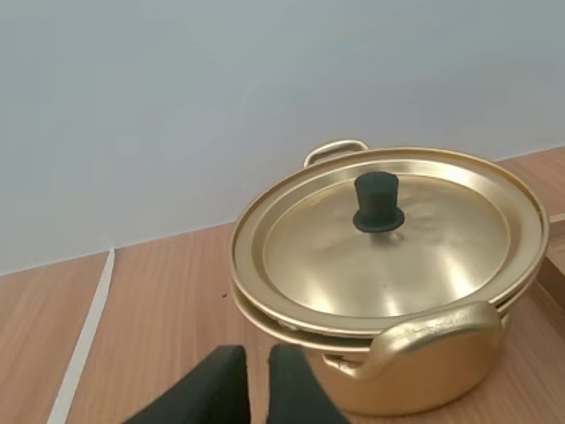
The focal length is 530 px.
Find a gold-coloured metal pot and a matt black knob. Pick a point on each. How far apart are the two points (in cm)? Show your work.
Gold-coloured metal pot: at (421, 370), depth ≈ 23.4 cm
Matt black knob: at (379, 200), depth ≈ 27.2 cm
Offset in the image plane ≈ 8.1 cm
Depth offset = 27.2 − 23.4 = 3.8 cm
Total distance = √(offset in the image plane² + depth offset²) = √(8.1² + 3.8²) = 8.9 cm
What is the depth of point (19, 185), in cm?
45.6
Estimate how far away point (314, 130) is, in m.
0.467
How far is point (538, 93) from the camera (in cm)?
47.8
